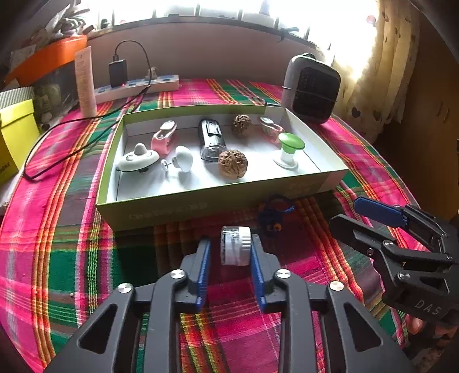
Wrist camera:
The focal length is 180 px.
[request] Is the walnut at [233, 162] found to the left or right of the box at [131, 200] in this wrist-cam image?
[A] right [B] left
[reply] A
[request] Fingers open to 4 centimetres. Is the walnut too wide for them?
[A] No [B] Yes
[reply] A
[request] Imagine the robot picked up the box at [131, 200] and placed it at the walnut. Would it have moved the object closer to the camera or farther from the camera?
[A] farther [B] closer
[reply] A
